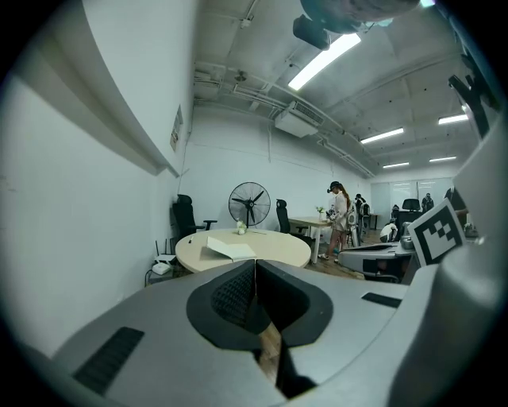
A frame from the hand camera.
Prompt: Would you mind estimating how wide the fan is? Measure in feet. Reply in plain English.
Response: Around 2.7 ft, I'd say.

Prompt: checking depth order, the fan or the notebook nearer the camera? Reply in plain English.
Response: Going with the notebook.

